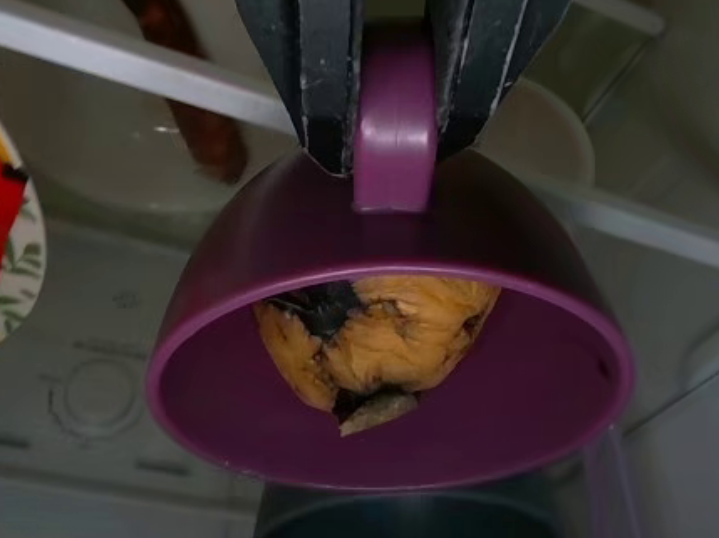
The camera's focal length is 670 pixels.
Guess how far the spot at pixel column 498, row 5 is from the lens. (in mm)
71 mm
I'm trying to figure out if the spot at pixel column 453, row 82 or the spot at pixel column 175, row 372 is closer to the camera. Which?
the spot at pixel column 453, row 82
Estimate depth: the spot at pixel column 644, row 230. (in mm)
197 mm
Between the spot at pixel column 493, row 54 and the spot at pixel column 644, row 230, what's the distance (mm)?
138 mm
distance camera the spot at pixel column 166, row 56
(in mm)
154 mm
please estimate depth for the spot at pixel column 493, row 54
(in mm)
77 mm
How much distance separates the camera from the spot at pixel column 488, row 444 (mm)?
163 mm
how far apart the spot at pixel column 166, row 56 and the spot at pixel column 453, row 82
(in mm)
96 mm
